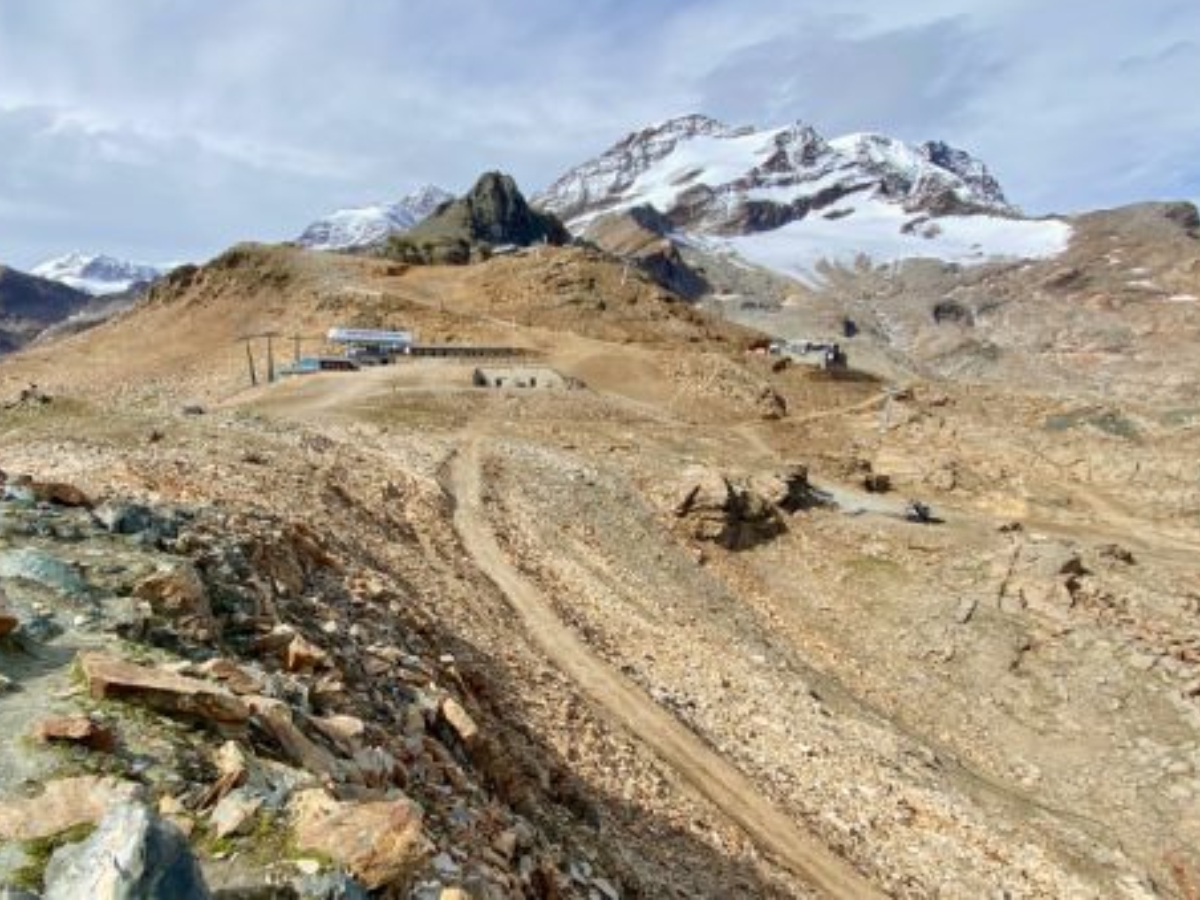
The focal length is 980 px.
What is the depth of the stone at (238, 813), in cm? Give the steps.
Endpoints: (248, 790), (218, 838)
True span ≈ 35.3 cm
Apparent span = √((248 − 218)² + (838 − 790)²) = 57 px
Distance = focal length × true span ÷ apparent span = 980 × 35.3 ÷ 57 = 606.9 cm
